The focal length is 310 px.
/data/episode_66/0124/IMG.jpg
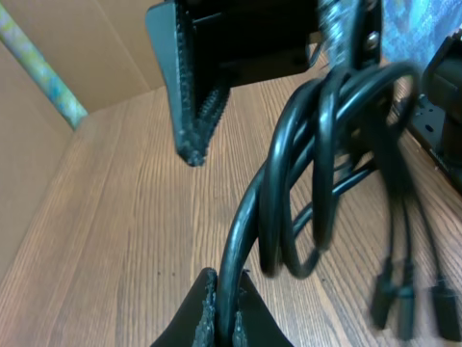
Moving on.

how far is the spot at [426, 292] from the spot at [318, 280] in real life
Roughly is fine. 4 inches
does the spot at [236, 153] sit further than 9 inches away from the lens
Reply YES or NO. YES
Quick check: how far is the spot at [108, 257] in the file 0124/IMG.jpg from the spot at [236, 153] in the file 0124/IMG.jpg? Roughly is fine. 11 inches
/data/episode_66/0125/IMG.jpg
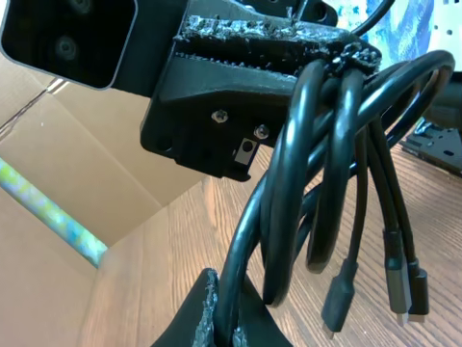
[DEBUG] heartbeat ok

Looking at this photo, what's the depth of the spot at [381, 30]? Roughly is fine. 34 inches
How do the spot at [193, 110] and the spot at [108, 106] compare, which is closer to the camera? The spot at [193, 110]
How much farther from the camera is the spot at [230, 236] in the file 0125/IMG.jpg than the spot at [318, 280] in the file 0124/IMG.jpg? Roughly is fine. 10 inches
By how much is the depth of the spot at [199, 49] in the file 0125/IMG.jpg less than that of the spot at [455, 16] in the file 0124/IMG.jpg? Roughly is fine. 28 inches
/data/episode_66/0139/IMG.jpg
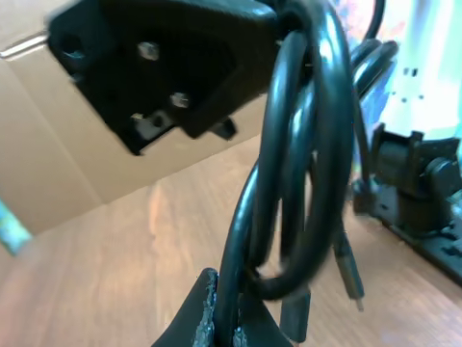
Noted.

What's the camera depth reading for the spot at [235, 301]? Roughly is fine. 3 inches
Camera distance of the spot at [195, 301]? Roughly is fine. 3 inches
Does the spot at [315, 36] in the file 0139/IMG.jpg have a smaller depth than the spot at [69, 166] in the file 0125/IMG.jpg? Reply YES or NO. YES
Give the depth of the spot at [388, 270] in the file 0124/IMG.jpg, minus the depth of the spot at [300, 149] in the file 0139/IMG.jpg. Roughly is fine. 12 inches
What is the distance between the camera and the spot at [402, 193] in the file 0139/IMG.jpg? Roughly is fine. 16 inches
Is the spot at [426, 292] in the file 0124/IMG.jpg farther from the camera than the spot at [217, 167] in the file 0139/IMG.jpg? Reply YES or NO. NO
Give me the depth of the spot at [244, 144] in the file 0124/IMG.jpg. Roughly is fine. 24 inches
